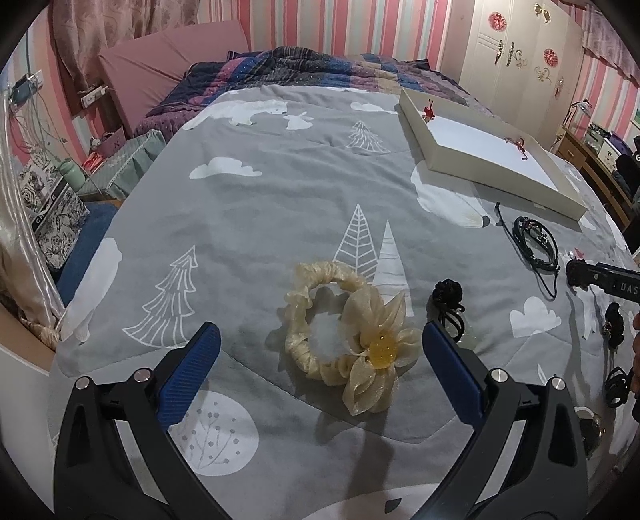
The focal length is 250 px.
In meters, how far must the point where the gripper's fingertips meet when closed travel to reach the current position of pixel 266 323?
0.033

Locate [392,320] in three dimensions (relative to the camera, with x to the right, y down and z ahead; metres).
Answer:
(0.037, 0.033, 0.119)

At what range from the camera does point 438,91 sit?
1231 mm

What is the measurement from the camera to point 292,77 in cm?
117.5

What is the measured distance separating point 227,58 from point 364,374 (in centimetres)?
256.2

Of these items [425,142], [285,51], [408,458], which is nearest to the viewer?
[408,458]

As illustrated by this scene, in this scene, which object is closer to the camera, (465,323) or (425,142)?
(465,323)

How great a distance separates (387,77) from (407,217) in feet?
5.336

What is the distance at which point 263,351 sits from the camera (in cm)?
13.1

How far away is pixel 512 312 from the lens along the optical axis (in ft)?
0.495

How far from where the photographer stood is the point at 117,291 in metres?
0.143

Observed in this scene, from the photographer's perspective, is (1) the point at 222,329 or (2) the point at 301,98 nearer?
(1) the point at 222,329

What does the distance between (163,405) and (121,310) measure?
0.123 metres

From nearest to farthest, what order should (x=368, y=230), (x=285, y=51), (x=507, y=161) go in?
(x=368, y=230), (x=507, y=161), (x=285, y=51)

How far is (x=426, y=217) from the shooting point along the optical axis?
0.204 meters

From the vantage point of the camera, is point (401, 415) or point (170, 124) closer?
point (401, 415)

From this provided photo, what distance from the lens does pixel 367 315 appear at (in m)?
0.114

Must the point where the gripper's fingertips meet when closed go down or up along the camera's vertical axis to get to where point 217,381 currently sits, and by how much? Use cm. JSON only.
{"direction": "down", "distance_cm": 3.6}

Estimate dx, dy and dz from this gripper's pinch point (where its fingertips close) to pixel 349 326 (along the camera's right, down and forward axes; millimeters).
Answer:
(15, -1, -17)

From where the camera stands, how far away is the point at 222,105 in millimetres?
344

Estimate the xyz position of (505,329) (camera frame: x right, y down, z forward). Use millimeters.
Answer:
(142, 56, 143)

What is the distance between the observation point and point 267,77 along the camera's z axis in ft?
3.865

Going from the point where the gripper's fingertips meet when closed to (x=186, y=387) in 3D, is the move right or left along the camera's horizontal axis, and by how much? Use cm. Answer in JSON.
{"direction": "left", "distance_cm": 5.0}

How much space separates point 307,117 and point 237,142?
111 millimetres

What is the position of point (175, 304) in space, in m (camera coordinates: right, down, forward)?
(-0.096, 0.033, 0.143)

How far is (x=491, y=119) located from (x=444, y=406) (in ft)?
1.698
